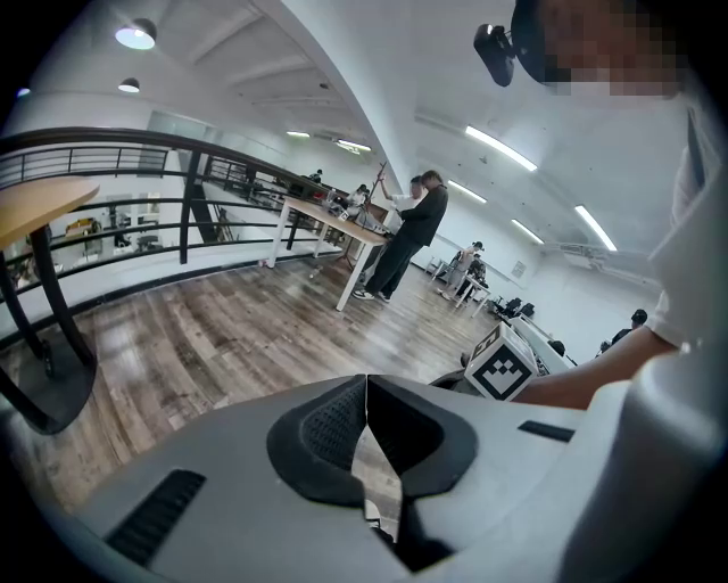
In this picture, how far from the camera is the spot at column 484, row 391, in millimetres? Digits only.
162
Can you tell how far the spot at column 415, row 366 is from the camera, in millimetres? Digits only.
1411
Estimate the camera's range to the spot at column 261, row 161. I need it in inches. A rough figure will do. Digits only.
46
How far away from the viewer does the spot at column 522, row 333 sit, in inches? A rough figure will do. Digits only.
68
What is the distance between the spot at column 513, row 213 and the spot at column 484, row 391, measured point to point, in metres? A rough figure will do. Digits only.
7.21
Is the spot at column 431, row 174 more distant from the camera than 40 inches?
Yes.
